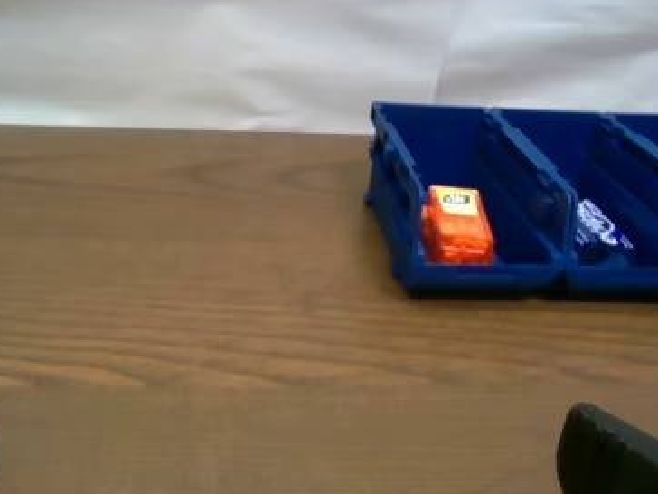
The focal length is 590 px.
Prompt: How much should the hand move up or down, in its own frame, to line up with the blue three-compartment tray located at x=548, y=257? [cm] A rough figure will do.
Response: down: 11

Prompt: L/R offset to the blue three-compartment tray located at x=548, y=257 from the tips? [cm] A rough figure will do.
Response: right: 17

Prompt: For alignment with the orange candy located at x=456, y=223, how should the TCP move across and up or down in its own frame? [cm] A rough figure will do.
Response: right: 11 / down: 10

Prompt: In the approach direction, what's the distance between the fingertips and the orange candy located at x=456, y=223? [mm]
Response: 289

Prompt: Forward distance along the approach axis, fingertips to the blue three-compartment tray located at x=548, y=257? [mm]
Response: 264

